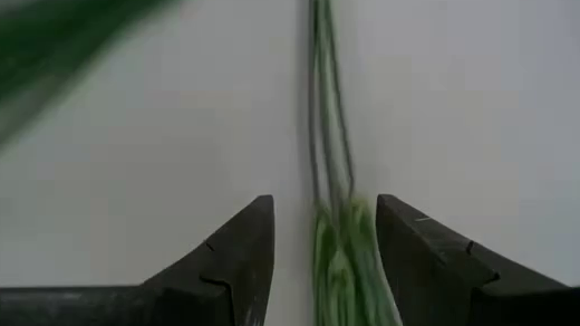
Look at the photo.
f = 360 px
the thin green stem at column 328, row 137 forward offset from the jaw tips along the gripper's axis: 40mm
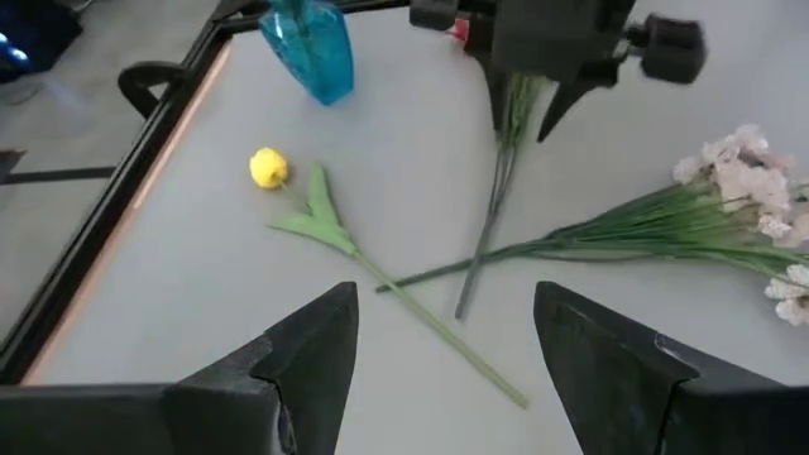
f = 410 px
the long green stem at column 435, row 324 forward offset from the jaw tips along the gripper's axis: 153mm
